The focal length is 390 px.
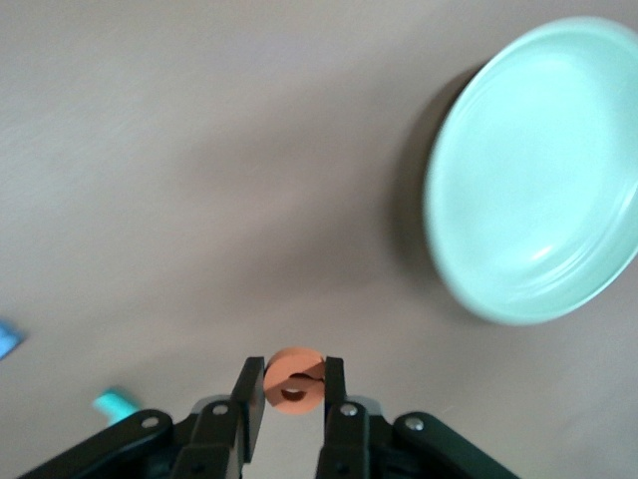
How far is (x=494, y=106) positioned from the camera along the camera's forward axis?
0.829 ft

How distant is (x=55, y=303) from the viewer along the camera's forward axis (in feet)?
0.73

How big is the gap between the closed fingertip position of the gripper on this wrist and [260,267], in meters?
0.10

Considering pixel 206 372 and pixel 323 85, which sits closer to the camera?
pixel 323 85

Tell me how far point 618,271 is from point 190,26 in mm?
340

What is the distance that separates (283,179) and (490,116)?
14.4cm

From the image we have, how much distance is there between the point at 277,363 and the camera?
0.15 meters

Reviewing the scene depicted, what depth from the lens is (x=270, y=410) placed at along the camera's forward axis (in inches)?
10.94

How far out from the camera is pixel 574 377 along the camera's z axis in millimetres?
349

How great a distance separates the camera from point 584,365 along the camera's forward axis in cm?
34.8

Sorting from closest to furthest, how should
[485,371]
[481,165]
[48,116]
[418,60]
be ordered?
[48,116] < [418,60] < [481,165] < [485,371]

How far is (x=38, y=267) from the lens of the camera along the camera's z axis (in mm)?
216

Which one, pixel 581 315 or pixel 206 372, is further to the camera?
pixel 581 315

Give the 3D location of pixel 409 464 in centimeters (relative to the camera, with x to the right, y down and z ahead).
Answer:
(2.4, 6.0, 10.3)

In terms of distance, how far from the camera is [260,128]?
0.23m

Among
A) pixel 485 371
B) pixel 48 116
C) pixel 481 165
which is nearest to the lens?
pixel 48 116

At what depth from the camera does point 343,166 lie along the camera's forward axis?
24.5 cm

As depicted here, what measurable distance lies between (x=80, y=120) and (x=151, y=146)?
1.44 inches

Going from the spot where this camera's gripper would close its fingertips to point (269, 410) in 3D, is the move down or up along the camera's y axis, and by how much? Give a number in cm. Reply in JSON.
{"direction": "down", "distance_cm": 6.3}

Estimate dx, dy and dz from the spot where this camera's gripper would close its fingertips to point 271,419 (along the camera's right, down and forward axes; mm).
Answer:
(-26, 70, 116)

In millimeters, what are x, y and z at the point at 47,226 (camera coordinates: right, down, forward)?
(-152, -8, 212)

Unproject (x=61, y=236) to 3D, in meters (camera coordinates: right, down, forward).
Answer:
(-0.146, -0.003, 0.215)

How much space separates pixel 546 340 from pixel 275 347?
0.23m

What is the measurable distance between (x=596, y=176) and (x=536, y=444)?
25.1 centimetres

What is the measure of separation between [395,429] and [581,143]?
0.27 meters

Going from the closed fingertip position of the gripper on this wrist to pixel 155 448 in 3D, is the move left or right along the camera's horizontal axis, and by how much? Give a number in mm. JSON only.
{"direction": "left", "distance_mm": 34}

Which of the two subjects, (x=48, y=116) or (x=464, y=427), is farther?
(x=464, y=427)
